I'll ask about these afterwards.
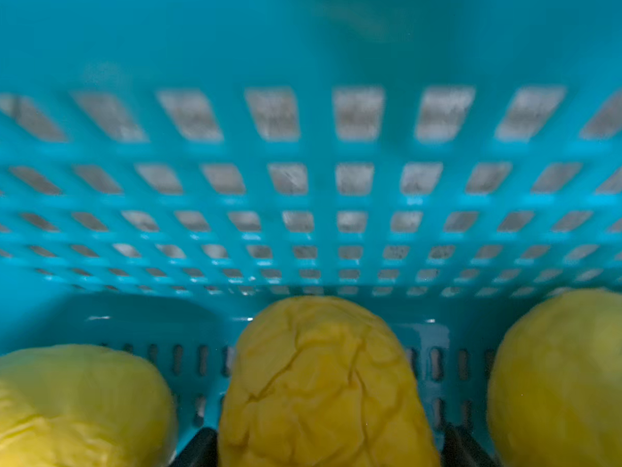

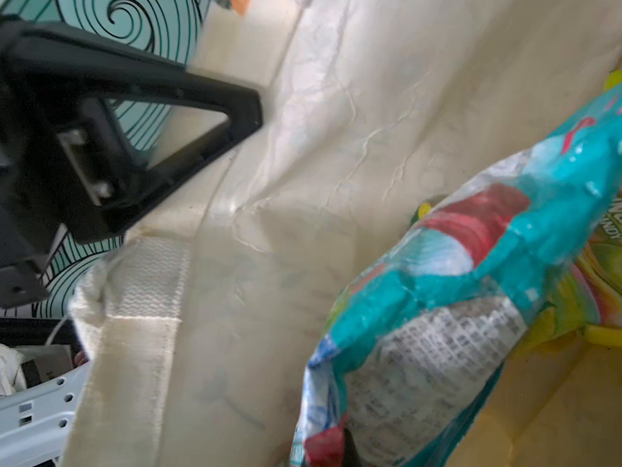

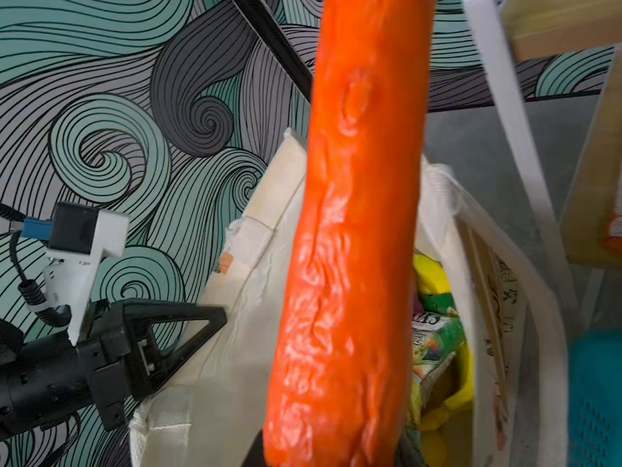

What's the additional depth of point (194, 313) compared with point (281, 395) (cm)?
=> Approximately 23.3 centimeters.
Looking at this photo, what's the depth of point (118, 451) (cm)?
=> Looks like 64.4 centimeters.
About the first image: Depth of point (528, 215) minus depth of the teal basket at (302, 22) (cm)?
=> Point (528, 215) is farther by 3.1 centimeters.
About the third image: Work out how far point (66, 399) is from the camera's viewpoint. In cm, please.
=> I'd estimate 24.6 centimeters.
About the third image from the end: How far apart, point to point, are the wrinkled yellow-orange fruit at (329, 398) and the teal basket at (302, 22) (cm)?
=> It comes to 6.2 centimeters.
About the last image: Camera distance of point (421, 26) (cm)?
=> Estimated at 6.3 centimeters.
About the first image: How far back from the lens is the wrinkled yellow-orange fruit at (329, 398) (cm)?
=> Roughly 7.0 centimeters from the viewpoint.
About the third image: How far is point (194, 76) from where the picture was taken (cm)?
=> It's 66.4 centimeters away.
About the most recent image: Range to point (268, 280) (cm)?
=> Roughly 32.9 centimeters.
